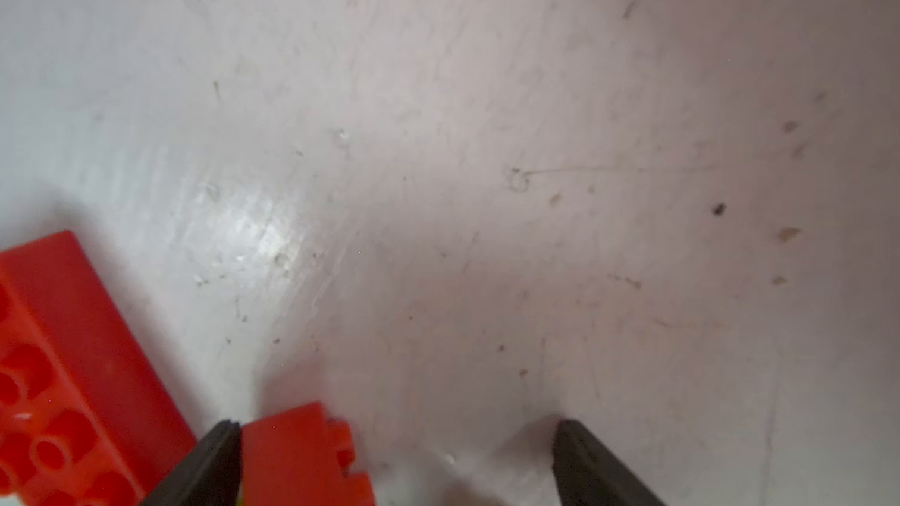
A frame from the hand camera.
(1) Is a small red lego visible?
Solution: Yep.
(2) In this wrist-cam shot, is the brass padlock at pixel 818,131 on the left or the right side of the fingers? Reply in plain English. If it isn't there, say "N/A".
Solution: N/A
